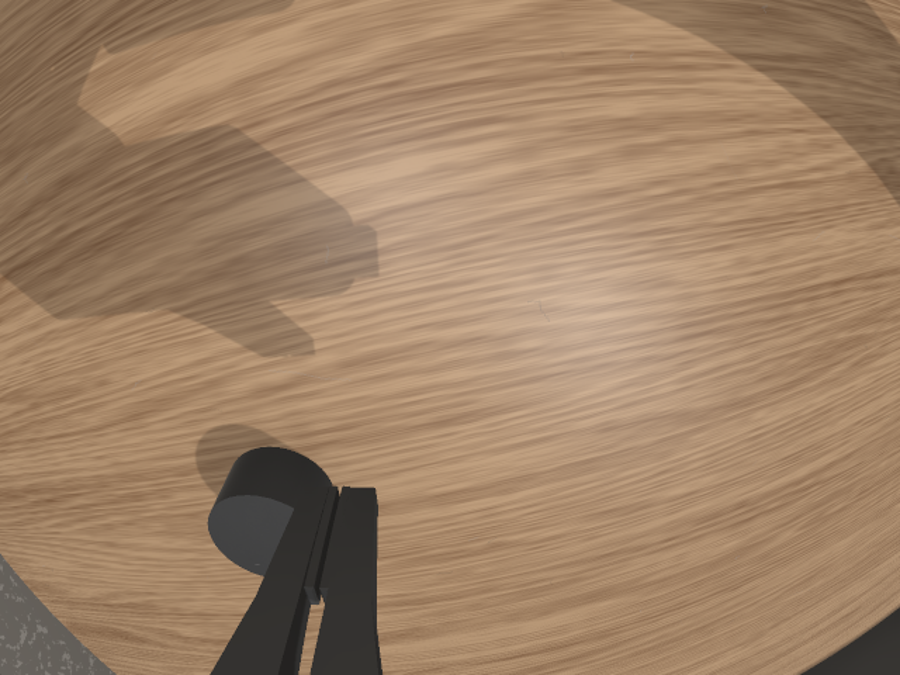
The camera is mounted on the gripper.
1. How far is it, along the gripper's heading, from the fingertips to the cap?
Estimated 21 millimeters.
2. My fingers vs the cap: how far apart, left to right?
33 millimeters to the left, approximately.
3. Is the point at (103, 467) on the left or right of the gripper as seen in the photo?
I'd say left.
